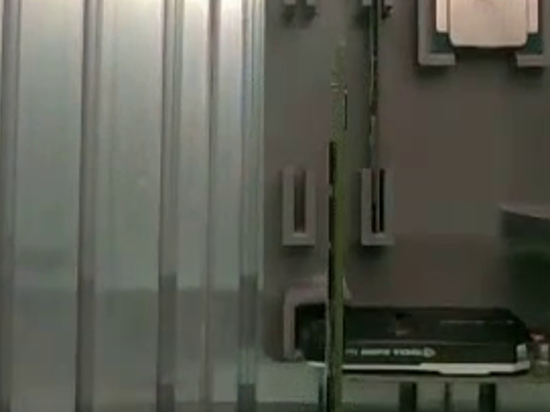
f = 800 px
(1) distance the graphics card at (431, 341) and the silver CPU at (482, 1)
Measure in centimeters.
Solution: 16.3
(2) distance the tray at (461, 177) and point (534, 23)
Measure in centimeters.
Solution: 8.2
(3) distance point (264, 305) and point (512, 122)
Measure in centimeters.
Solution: 15.0
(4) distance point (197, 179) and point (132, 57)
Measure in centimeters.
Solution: 6.8
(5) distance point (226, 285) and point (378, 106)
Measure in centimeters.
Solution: 11.5
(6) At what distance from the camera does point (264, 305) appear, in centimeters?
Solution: 39.6
